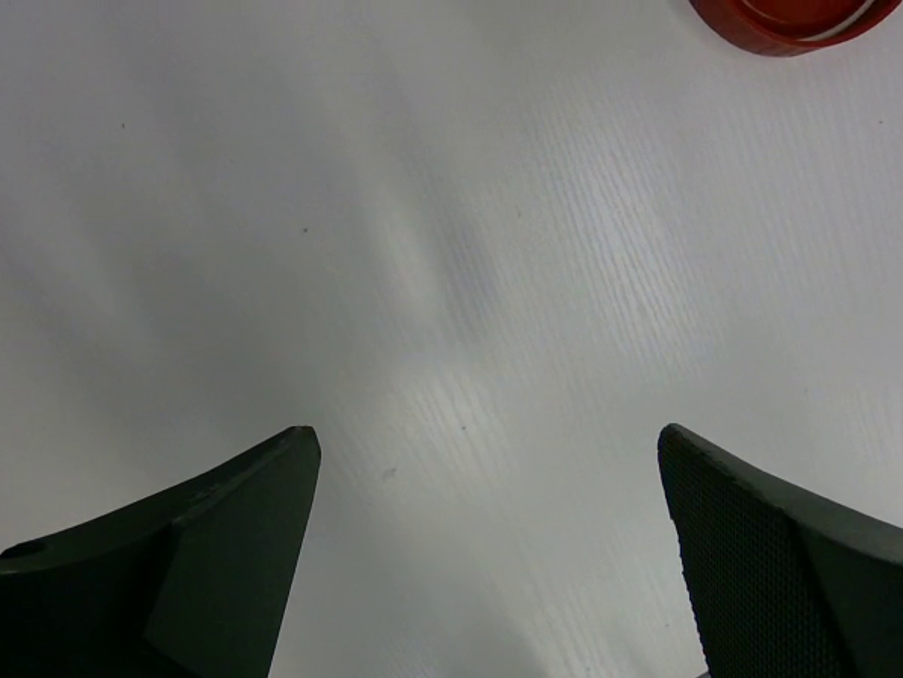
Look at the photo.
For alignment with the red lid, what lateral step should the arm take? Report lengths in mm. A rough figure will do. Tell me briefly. Should be 115 mm to the right.
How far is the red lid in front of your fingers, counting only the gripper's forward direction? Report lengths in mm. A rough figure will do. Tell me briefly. I'd say 183 mm.
